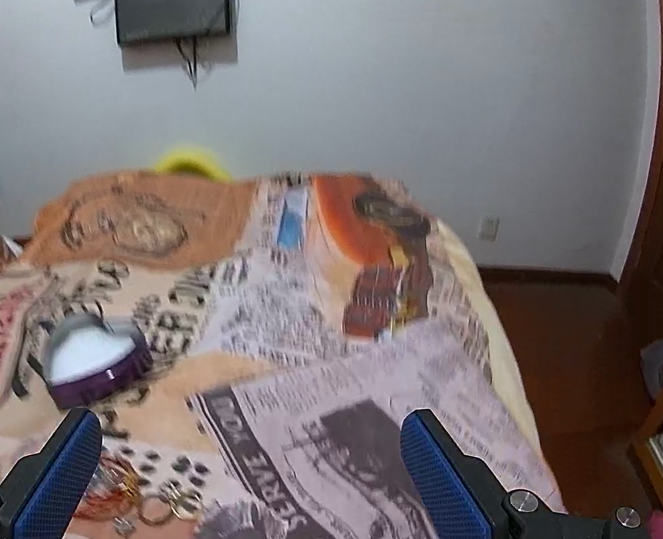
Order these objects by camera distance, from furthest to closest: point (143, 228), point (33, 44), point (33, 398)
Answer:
point (33, 44), point (143, 228), point (33, 398)

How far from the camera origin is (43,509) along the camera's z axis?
0.060 meters

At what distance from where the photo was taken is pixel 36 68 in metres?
1.149

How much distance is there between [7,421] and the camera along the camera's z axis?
256 mm

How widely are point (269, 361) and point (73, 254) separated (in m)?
0.423

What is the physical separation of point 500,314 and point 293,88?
1181mm

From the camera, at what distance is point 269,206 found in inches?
32.60

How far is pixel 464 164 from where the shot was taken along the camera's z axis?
1556 millimetres

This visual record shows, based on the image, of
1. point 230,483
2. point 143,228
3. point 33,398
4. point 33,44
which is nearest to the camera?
point 230,483

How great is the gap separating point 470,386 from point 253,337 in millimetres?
208

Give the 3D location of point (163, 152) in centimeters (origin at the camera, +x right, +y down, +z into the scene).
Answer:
(-60.0, -44.6, 140.0)

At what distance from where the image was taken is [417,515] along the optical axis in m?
0.230

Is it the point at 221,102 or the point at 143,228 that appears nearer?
the point at 143,228

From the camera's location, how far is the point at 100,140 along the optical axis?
4.381 feet

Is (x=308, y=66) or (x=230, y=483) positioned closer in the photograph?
(x=230, y=483)

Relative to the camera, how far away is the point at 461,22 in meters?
1.294

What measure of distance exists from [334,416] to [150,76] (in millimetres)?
1398

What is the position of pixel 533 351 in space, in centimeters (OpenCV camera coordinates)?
(78.5, 28.5, 142.5)

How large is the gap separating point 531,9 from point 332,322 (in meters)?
1.605

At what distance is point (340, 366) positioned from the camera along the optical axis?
0.371 m

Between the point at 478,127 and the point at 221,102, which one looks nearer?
the point at 221,102

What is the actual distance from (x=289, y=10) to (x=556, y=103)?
1112mm

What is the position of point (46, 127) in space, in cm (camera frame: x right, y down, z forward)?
(-106.6, -59.0, 126.4)
